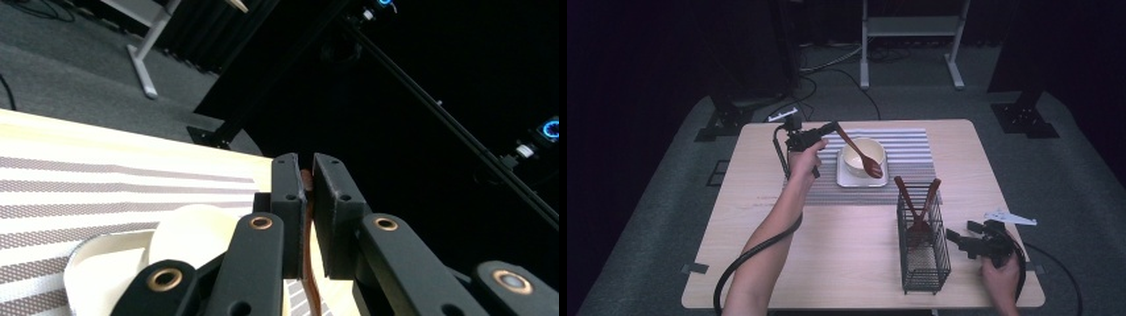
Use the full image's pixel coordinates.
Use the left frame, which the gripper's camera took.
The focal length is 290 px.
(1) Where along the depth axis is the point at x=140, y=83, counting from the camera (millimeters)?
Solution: approximately 1667 mm
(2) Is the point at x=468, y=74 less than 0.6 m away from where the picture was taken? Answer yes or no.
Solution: no
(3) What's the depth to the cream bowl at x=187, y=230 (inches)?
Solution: approximately 9.2 in
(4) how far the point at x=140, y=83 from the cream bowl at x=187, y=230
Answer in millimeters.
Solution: approximately 1686 mm
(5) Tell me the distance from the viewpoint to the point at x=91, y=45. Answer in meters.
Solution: approximately 1.590 m
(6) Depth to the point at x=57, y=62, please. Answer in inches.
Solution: approximately 51.2 in
